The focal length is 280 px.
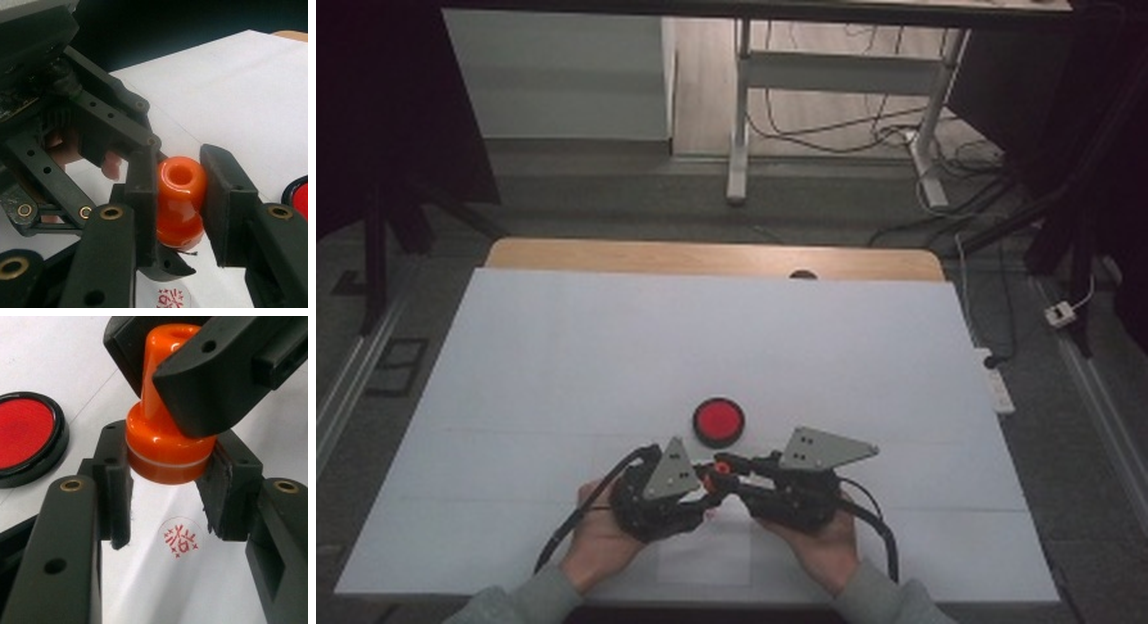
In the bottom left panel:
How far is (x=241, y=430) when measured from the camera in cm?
17.9

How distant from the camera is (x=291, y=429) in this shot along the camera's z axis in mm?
177

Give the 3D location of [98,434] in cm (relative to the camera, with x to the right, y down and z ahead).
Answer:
(-3.7, -2.3, 18.2)

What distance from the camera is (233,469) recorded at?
3.28 inches

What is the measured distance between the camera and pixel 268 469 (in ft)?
0.535

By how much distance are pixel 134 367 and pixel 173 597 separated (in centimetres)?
10.2

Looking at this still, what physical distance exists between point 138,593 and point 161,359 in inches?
4.12

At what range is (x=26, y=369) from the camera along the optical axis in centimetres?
22.0

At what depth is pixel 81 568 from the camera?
0.170 ft

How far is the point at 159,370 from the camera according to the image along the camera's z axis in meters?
0.075

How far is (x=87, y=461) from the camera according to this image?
0.300ft

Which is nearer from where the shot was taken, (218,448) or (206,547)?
(218,448)

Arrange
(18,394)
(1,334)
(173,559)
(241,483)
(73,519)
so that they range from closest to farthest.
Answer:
(73,519) < (241,483) < (173,559) < (18,394) < (1,334)

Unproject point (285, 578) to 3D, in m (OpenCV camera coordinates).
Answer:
(0.030, 0.025, 0.064)

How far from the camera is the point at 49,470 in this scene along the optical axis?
16.9 cm

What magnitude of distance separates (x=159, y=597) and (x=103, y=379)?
0.156 m

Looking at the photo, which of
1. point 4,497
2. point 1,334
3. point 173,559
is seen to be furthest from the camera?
point 1,334

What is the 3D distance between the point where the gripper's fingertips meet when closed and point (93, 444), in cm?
8.2

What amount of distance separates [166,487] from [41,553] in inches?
4.31

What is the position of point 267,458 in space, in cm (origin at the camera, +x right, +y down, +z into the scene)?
(6.7, -0.6, 16.7)

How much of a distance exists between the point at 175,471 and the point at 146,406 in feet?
0.077

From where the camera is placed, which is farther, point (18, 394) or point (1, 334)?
point (1, 334)

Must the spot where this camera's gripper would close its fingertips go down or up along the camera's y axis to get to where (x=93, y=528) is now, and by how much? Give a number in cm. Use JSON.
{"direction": "down", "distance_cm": 1.8}

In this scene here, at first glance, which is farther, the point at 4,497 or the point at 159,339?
the point at 4,497

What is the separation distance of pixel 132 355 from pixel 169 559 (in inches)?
3.76

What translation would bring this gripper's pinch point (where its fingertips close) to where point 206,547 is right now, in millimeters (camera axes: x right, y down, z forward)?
(25, 44, 33)

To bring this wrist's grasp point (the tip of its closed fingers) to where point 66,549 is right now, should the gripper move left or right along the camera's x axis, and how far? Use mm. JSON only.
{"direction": "left", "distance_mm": 19}
